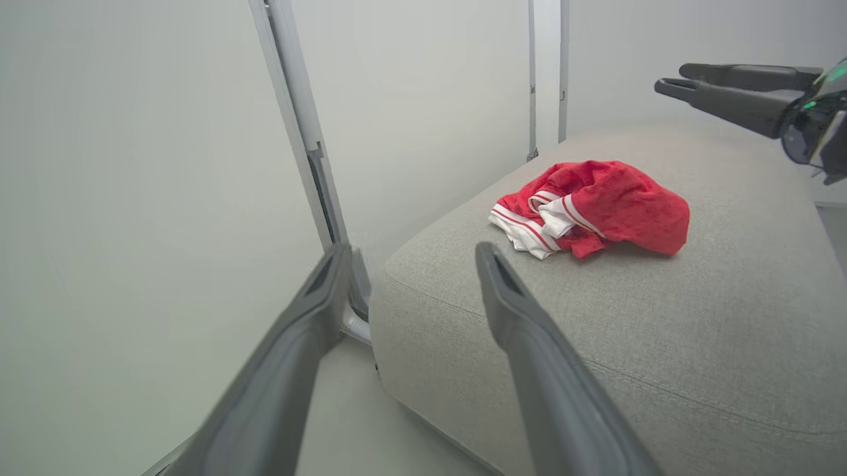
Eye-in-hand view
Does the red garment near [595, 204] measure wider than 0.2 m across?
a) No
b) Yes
a
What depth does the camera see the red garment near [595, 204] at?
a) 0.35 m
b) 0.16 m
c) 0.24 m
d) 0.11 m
a
